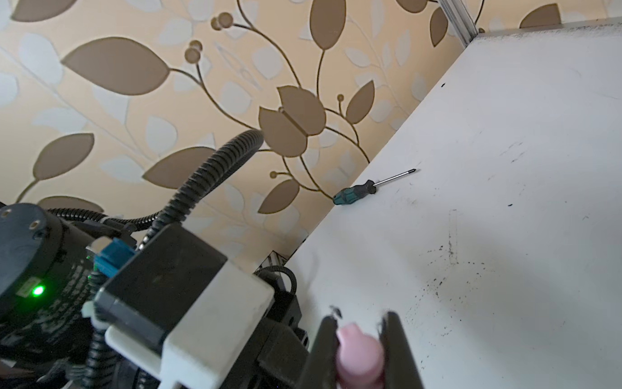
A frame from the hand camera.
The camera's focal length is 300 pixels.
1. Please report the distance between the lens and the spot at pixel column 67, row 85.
0.584 m
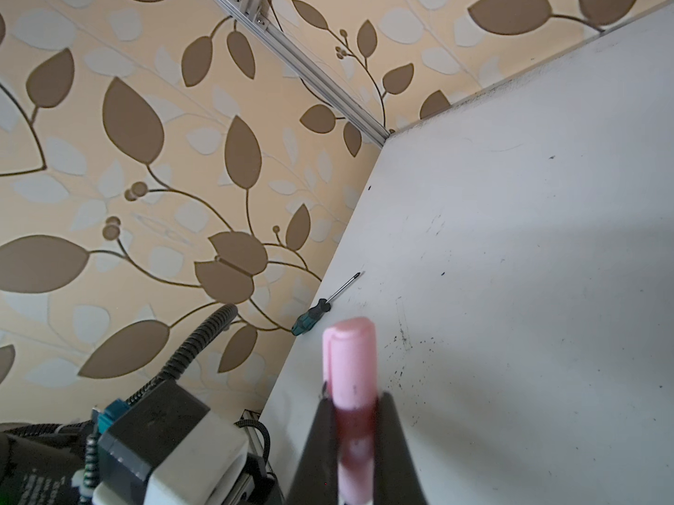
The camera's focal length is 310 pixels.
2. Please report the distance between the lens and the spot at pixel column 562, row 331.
0.276 m
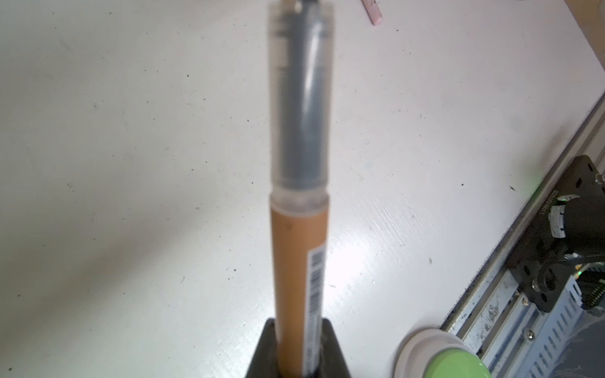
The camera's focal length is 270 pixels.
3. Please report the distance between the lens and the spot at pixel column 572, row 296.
0.327 m
